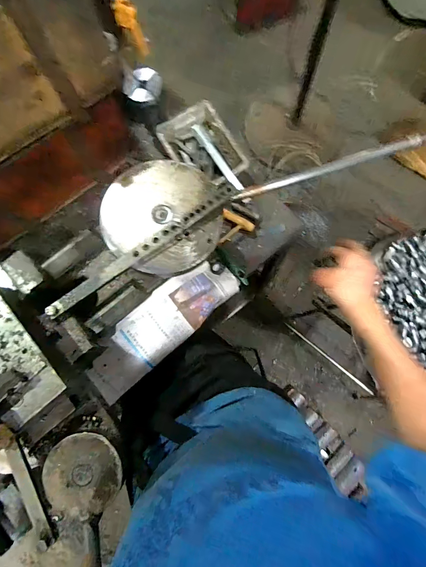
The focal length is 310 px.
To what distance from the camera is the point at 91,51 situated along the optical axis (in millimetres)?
454

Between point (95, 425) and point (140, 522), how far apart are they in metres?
0.14

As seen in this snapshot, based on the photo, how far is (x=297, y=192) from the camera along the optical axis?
1.39 metres

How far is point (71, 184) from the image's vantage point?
673mm

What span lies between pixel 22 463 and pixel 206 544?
28.1 centimetres

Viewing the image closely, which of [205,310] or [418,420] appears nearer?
[418,420]

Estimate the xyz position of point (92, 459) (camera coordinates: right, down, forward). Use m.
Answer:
(-0.153, 0.225, 0.386)

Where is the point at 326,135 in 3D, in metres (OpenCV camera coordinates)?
(0.535, -0.696, 1.461)

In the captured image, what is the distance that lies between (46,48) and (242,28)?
176.9 cm

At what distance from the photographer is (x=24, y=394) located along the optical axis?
1.255 ft

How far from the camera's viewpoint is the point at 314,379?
123.7 cm

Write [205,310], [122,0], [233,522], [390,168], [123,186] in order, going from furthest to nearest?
[390,168], [122,0], [205,310], [123,186], [233,522]

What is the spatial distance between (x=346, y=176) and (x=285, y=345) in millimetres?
866

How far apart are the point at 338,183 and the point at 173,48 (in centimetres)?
125.3

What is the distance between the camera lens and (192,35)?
1853 mm

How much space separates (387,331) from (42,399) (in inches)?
18.03

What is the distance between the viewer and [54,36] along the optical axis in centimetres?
40.7

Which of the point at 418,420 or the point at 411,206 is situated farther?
the point at 411,206

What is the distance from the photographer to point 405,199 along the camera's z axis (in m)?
1.45

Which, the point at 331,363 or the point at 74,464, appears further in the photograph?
the point at 331,363

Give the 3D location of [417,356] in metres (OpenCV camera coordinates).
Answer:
(0.386, 0.139, 0.561)

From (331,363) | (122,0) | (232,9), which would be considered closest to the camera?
(122,0)

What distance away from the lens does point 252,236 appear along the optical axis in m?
0.63
